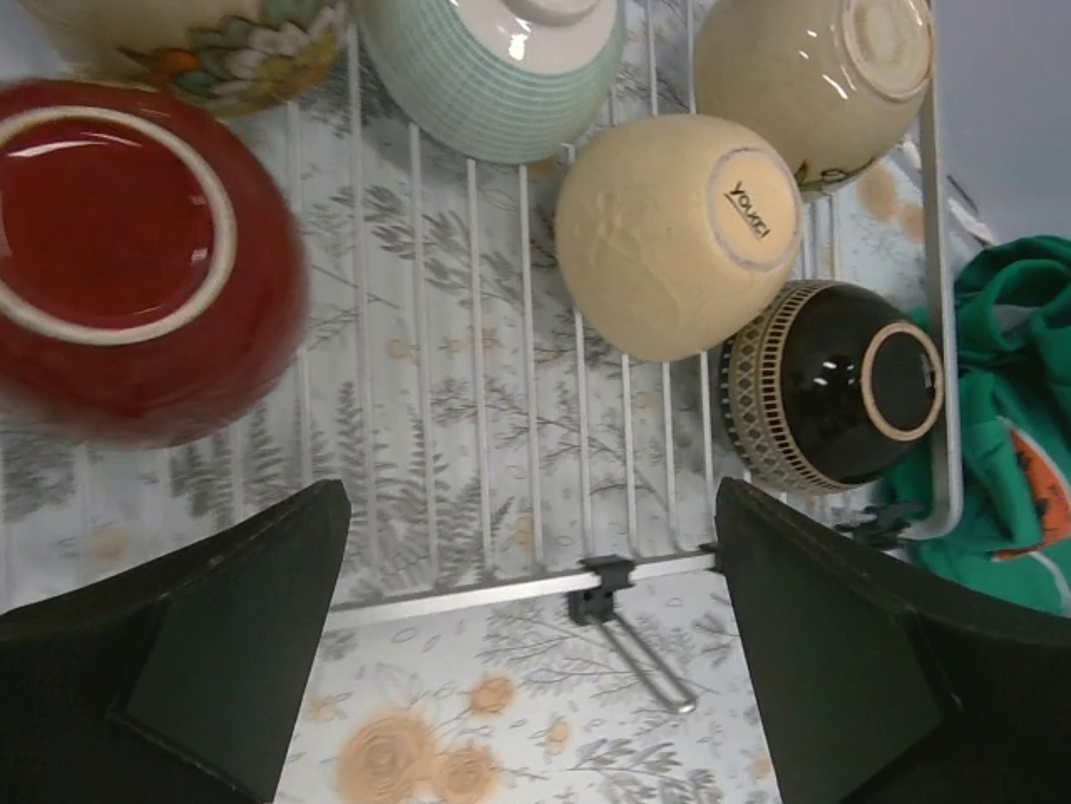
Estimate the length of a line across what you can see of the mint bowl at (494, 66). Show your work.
True size ≈ 8.9 cm
Opposite edges: (384, 82), (611, 82)
Size in the image = 611 - 384 = 227 px
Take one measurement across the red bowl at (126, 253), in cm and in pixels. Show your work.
True size ≈ 9.8 cm
Opposite edges: (153, 91), (153, 444)
Size in the image = 444 - 91 = 353 px
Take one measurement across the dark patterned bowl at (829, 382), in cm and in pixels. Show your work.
True size ≈ 9.9 cm
Opposite edges: (745, 465), (905, 314)
Size in the image = √((905 - 745)² + (465 - 314)²) = 220 px
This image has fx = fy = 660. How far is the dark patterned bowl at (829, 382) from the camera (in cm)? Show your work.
Depth = focal length × true size / size in the image = 660 × 9.9 / 220 = 29.7 cm
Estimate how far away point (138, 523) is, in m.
0.257
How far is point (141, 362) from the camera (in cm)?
16.9
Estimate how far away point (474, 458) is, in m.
0.317
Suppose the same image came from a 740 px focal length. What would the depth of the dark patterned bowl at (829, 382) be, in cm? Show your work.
Depth = focal length × true size / size in the image = 740 × 9.9 / 220 = 33.3 cm
